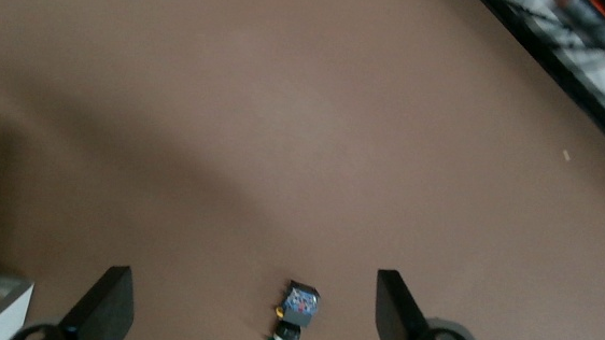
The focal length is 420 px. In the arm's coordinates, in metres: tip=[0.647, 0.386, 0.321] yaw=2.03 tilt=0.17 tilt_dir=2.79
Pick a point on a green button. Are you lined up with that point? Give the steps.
Green button: at (294, 319)
Where the gripper would land: (239, 181)
Gap right in the picture ≈ 0.059 m
Gap up in the picture ≈ -0.155 m
Picture right, in the arm's axes = (cos(yaw), sin(yaw)) = (cos(2.03), sin(2.03)) = (-0.443, 0.896)
Picture up, in the arm's axes = (-sin(yaw), cos(yaw)) = (-0.896, -0.443)
Move = gap right × picture right + gap up × picture up = 0.059 × (-0.443, 0.896) + (-0.155) × (-0.896, -0.443) = (0.113, 0.122) m
New position = tip + move = (0.647, 0.386) + (0.113, 0.122) = (0.760, 0.508) m
Length of the move = √(0.113² + 0.122²) = 0.166 m
Lined up (within 0.02 m)? 0.166 ≥ 0.02, so no
